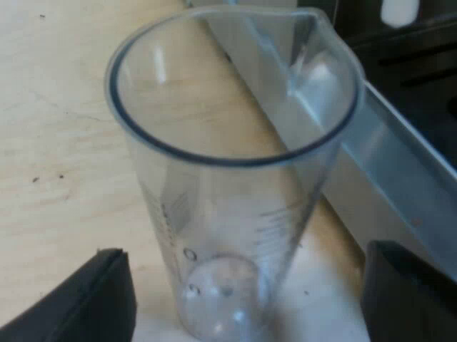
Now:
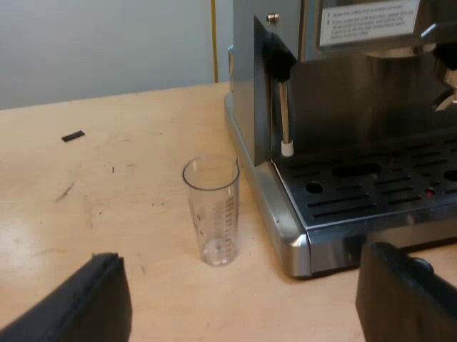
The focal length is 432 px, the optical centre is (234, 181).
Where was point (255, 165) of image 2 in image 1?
[292, 64]
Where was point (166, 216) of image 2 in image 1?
[74, 207]
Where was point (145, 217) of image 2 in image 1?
[17, 217]
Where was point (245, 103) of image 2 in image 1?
out of view
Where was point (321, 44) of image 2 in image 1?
out of view
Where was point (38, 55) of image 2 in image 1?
out of view
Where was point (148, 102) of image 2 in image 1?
out of view
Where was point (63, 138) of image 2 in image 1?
out of view
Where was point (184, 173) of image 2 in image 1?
[117, 84]
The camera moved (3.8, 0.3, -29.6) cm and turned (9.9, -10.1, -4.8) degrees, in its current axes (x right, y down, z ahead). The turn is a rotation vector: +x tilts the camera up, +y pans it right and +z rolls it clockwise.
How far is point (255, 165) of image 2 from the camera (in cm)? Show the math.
Match in image 1: (292, 64)
Lens distortion: small
Corrected for the turn = (292, 64) rotated by (-9.9, 10.1, 4.8) degrees = (376, 147)
Parallax in x = 376 − 255 = 121 px
Pixels from centre = 376 − 234 = 142 px
Depth = (focal length × move right − pixels from centre × move ahead) / parallax = (432 × 3.8 − 142 × (-29.6)) / 121 = (1641.6 − (-4203.2)) / 121 = 5844.8 / 121 = 48.3 cm
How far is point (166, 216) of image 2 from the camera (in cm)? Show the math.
Match in image 1: (74, 207)
Lens distortion: small
Corrected for the turn = (74, 207) rotated by (-9.9, 10.1, 4.8) degrees = (149, 270)
Parallax in y = 270 − 216 = 54 px
Pixels from centre = 270 − 181 = 89 px
Depth = (focal length × move down − pixels from centre × move ahead) / parallax = (432 × 0.3 − 89 × (-29.6)) / 54 = (129.6 − (-2634.4)) / 54 = 2764 / 54 = 51.2 cm
